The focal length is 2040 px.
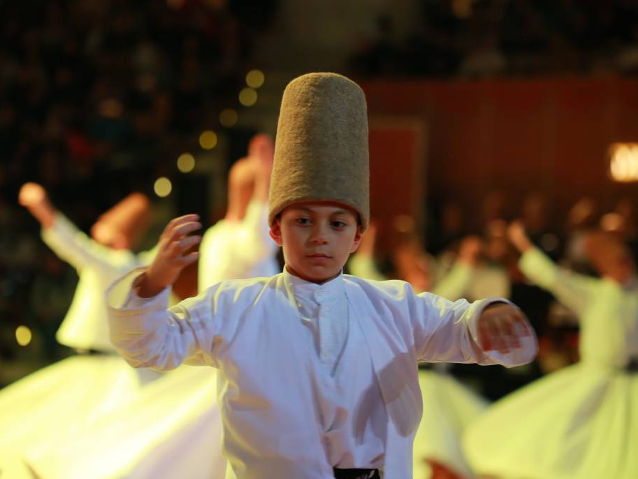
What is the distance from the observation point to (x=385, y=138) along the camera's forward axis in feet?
76.7

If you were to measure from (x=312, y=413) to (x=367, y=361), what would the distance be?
0.24 metres

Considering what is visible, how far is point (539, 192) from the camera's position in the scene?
2285 cm

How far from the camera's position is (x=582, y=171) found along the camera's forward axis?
2252 cm

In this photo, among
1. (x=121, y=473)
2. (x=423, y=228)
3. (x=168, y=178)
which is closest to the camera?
(x=121, y=473)

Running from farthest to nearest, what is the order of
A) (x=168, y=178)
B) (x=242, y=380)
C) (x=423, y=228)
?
(x=423, y=228), (x=168, y=178), (x=242, y=380)

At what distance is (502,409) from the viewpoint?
12581 mm

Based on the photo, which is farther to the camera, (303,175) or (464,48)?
(464,48)

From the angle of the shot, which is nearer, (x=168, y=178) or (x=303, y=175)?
(x=303, y=175)

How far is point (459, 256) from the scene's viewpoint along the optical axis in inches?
719

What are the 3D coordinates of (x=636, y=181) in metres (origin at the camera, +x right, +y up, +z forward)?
(3.41, 0.63, 21.80)

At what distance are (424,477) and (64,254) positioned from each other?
2496 mm

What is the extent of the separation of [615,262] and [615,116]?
1019 centimetres

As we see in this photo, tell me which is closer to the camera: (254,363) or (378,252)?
(254,363)

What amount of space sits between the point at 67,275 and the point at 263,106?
676 centimetres

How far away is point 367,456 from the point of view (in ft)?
16.6

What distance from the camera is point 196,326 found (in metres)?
4.95

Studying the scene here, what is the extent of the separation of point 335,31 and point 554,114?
3.50 meters

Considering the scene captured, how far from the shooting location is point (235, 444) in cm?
501

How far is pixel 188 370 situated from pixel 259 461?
4.35 metres

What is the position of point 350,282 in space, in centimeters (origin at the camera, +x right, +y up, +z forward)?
(9, -11, 545)

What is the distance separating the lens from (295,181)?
201 inches

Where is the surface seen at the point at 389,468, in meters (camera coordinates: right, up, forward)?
(0.18, -0.57, 5.10)
